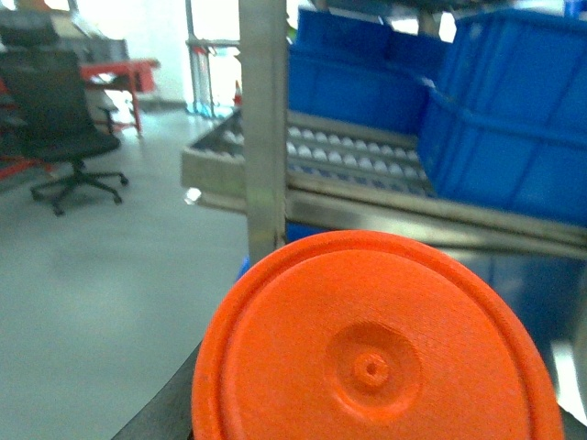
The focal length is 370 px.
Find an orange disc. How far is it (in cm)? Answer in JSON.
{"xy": [376, 348], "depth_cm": 6.9}
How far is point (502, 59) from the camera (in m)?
0.582
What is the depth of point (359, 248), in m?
0.071
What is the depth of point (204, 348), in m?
0.068
